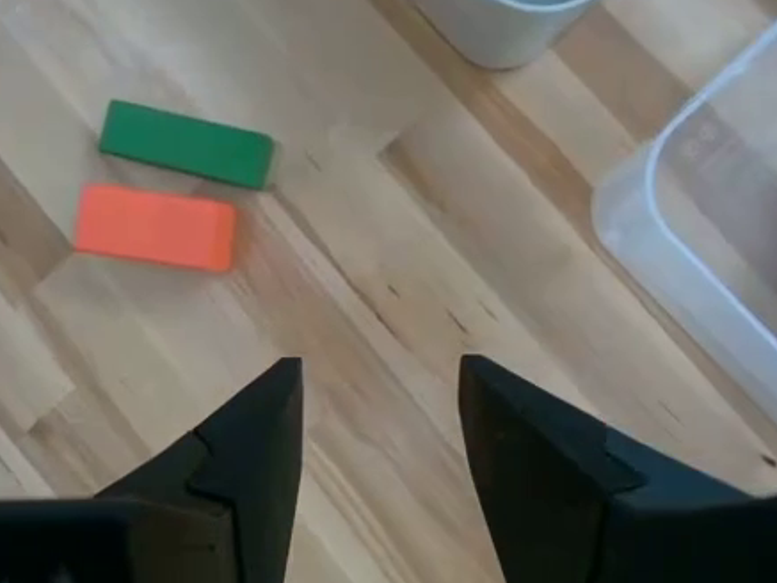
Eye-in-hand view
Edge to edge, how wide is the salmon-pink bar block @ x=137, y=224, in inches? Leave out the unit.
1.1

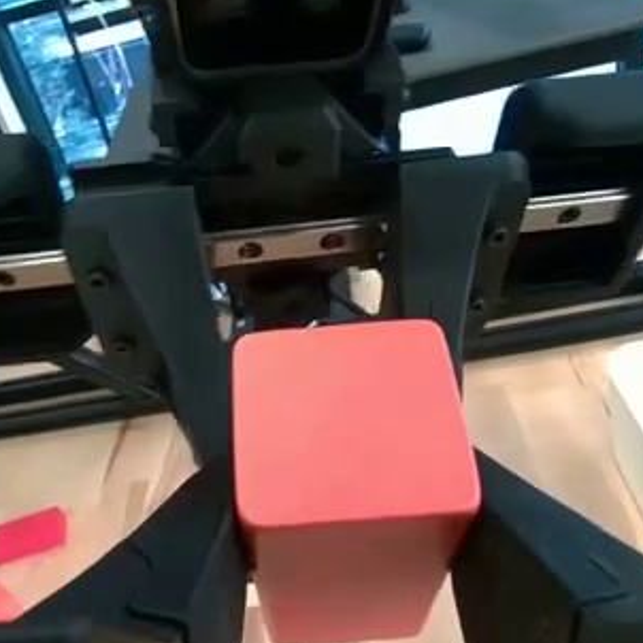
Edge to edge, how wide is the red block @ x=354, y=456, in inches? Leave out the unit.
1.2

